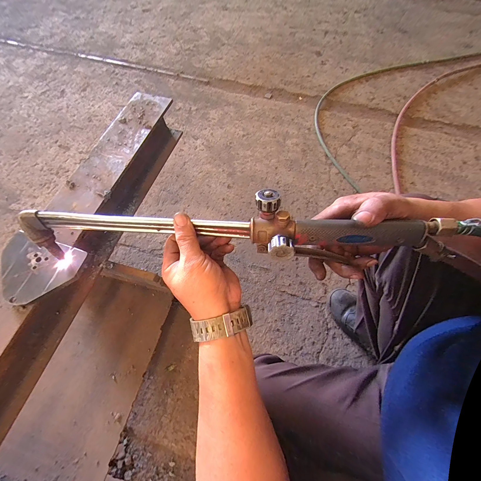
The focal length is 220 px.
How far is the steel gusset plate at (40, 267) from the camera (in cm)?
35.6
